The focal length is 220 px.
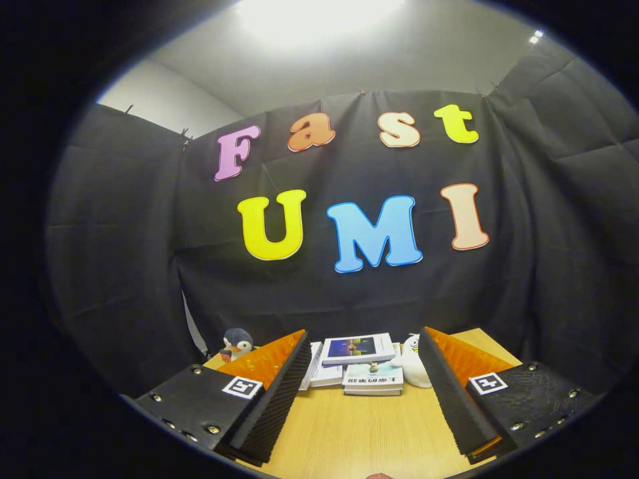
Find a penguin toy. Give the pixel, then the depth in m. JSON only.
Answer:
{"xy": [236, 344], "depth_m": 0.593}

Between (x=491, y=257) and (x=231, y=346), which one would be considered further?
(x=491, y=257)

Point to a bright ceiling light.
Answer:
(311, 16)

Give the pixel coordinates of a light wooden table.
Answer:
(357,432)

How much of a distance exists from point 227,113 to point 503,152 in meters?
2.828

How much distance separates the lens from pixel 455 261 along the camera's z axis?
2.511ft

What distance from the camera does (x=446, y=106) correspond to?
2.655 feet

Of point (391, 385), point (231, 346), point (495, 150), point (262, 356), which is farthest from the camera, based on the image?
point (495, 150)

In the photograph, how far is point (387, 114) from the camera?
2.935ft

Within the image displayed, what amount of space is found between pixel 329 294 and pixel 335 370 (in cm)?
39.7

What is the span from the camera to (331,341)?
693 millimetres

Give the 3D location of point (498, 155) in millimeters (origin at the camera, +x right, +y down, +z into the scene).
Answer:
(816, -488, 707)

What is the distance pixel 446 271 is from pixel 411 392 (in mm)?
574

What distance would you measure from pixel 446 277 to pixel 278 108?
4.362ft

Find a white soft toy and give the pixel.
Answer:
(415, 362)

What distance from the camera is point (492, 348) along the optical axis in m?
0.470

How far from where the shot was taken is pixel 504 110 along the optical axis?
621 mm

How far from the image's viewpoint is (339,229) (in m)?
0.894

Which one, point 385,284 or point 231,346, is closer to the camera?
point 231,346

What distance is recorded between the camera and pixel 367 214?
34.38 inches

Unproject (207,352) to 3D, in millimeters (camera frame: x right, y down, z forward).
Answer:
(-744, 770, 1049)

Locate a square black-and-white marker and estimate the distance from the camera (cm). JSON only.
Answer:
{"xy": [242, 386], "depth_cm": 6.8}
